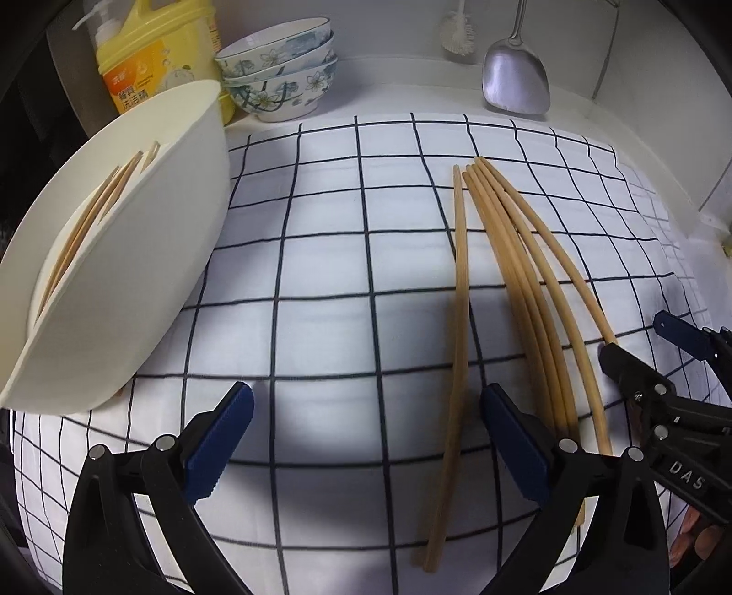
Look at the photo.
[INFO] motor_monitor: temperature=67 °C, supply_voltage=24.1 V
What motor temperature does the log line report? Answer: 67 °C.
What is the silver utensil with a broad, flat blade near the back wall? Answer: A metal spatula.
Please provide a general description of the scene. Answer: Several wooden chopsticks lie on a white cloth with a dark grid pattern, between dark gripper parts with blue pads. A white container holding more sticks stands on the left. Behind it are a yellow bottle and stacked patterned bowls, while a metal spatula is near the back wall.
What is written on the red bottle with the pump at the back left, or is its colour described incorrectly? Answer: The colour is incorrect; the bottle is yellow.
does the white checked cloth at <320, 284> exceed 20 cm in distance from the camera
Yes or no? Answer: No
